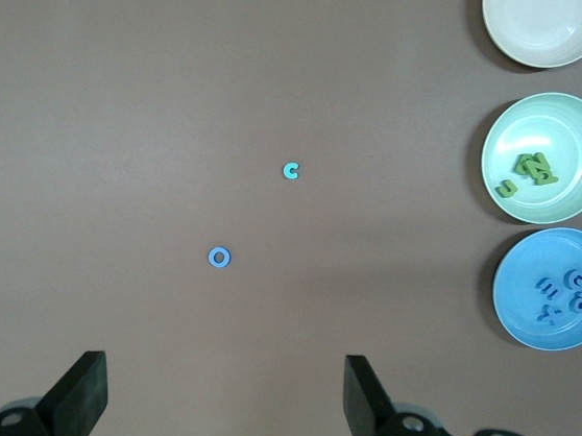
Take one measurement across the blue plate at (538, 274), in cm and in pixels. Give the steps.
Real span ~ 18.8 cm
Edge pixels: (537, 232), (537, 347)
Span in the image = 347 - 232 = 115 px
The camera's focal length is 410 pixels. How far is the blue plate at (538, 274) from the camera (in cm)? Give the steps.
Depth = focal length * real span / span in the image = 410 * 18.8 / 115 = 67.0 cm
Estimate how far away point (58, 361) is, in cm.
66.7
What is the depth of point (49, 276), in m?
0.653
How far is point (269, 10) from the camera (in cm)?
61.3
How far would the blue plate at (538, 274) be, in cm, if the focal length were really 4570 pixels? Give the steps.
Depth = focal length * real span / span in the image = 4570 * 18.8 / 115 = 747.1 cm
